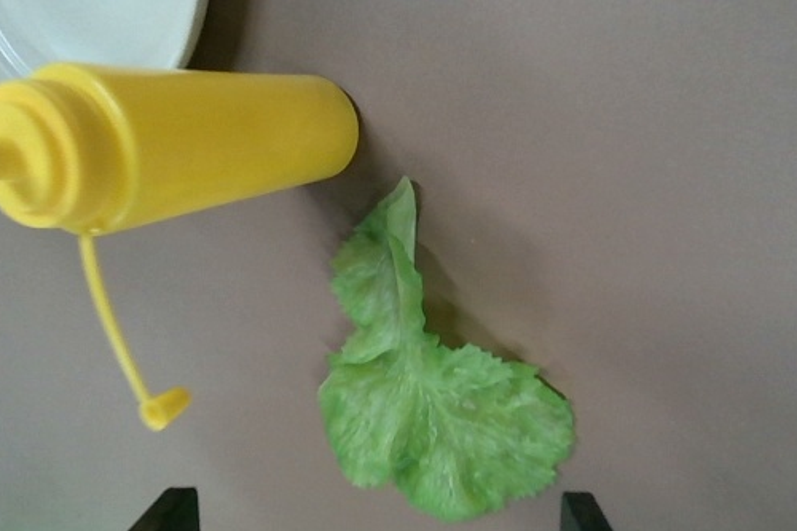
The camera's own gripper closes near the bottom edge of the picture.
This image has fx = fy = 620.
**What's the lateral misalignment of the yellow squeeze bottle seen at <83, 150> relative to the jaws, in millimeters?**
75mm to the left

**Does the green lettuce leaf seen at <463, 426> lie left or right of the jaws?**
Right

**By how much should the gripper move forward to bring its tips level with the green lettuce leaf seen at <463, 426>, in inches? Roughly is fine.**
5in

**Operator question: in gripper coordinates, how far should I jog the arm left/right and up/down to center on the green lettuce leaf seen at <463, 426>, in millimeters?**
29mm to the right, 22mm down

